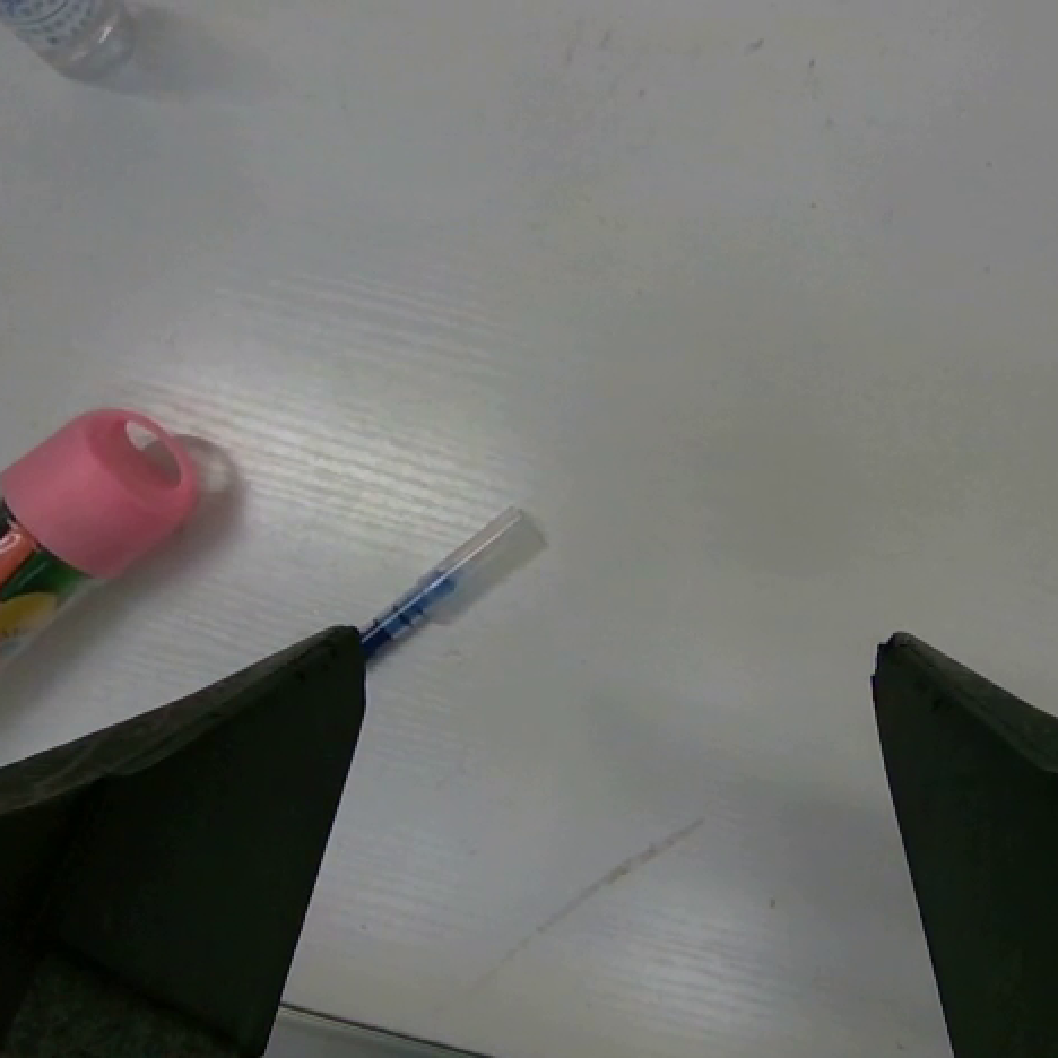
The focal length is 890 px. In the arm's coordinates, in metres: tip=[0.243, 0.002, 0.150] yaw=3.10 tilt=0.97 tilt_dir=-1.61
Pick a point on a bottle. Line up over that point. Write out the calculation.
Bottle: at (91, 498)
Spot straight below the gripper: (633, 638)
Error right in the image ≈ -0.153 m
Error up in the image ≈ 0.039 m
Image right, in the arm's axes = (cos(yaw), sin(yaw)) = (cos(3.10), sin(3.10)) = (-0.999, 0.042)
Image up, in the arm's axes = (-sin(yaw), cos(yaw)) = (-0.042, -0.999)
Move = error right * image right + error up * image up = -0.153 * (-0.999, 0.042) + 0.039 * (-0.042, -0.999) = (0.151, -0.045) m
New position = tip + move = (0.243, 0.002) + (0.151, -0.045) = (0.394, -0.043) m
Length of the move = sqrt(0.151^2 + (-0.045)^2) = 0.158 m
Lined up before moving (within 0.02 m)? 0.158 >= 0.02, so no
